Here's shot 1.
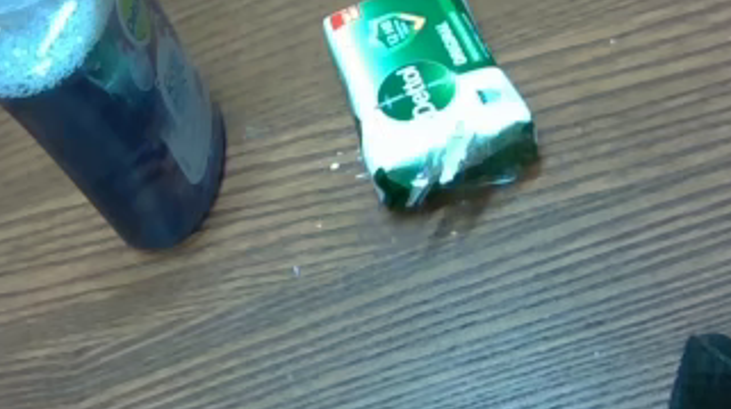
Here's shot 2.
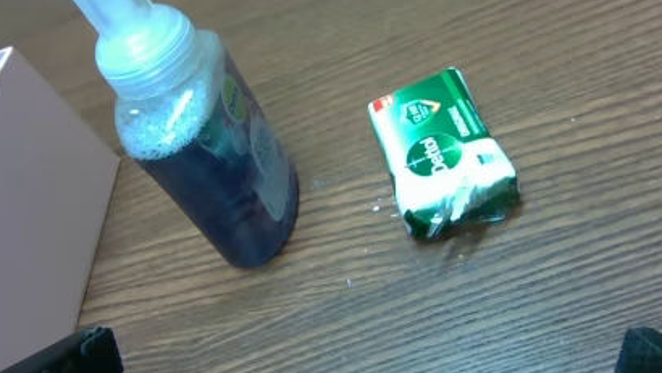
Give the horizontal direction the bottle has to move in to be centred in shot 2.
right

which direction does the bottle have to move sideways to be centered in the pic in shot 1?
right

